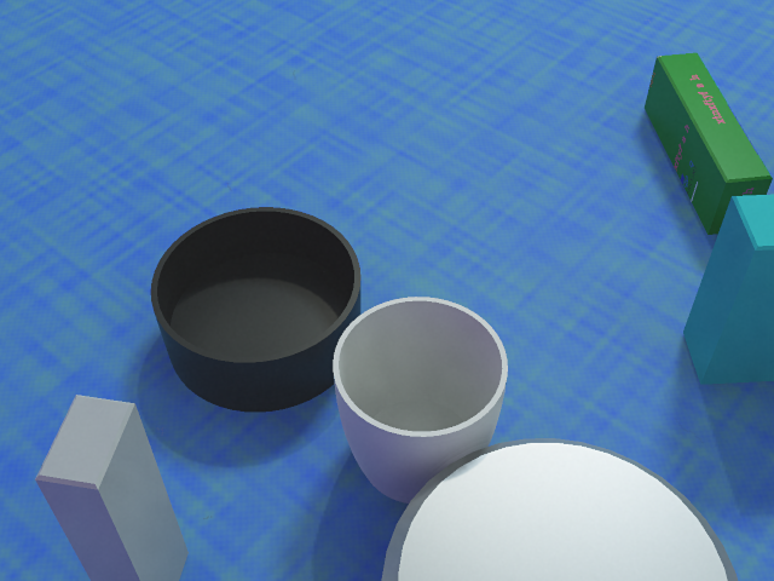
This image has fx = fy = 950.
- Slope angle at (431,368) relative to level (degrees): 81
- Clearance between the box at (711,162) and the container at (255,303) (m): 0.131
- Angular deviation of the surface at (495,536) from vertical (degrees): 90
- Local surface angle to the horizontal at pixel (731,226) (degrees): 90
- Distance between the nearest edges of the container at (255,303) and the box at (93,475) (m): 0.048
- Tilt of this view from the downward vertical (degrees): 42
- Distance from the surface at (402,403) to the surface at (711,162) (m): 0.142
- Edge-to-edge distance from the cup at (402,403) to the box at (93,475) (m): 0.049
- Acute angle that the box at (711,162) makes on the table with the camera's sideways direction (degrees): 82
